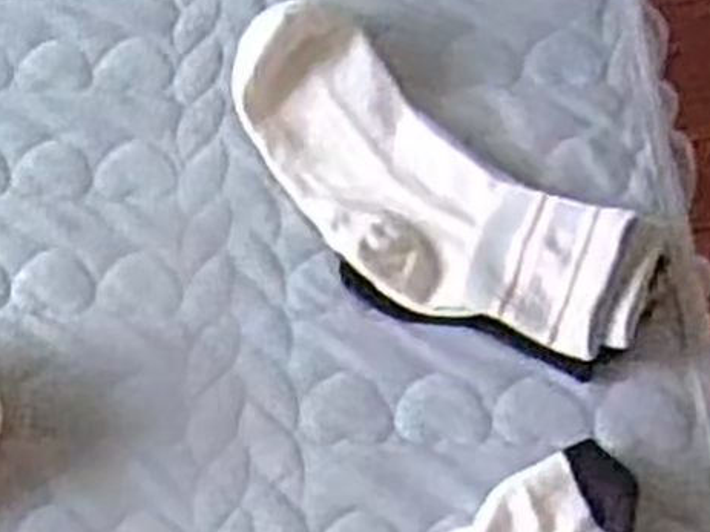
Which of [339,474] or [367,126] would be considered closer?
[339,474]

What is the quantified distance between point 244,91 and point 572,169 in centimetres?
16.5

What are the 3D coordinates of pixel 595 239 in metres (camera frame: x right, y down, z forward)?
(0.107, -0.012, 0.576)

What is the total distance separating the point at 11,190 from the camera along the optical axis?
0.623 m

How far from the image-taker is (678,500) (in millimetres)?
559

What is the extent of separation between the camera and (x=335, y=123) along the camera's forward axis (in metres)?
0.624

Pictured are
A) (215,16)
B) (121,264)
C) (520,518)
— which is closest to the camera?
(520,518)

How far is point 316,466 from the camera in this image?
0.567m

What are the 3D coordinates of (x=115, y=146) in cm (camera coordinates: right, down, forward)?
(-12.5, -6.3, 63.7)

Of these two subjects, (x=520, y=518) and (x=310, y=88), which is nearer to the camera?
(x=520, y=518)

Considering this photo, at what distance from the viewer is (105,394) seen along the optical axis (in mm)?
575

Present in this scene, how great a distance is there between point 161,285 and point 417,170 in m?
0.138

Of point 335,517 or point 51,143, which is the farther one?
point 51,143

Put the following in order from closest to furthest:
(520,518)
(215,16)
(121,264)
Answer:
(520,518), (121,264), (215,16)

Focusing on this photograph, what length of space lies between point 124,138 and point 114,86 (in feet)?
0.110

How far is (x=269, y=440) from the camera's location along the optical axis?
56.9 centimetres

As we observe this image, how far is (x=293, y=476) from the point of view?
0.564 m

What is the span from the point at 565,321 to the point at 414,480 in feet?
0.320

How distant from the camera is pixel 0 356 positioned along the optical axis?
58.1 cm

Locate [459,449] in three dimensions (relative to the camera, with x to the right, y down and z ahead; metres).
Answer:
(0.046, 0.083, 0.571)

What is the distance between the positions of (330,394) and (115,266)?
125 mm

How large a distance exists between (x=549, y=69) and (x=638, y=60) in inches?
1.80

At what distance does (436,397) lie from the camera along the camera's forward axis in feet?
1.908
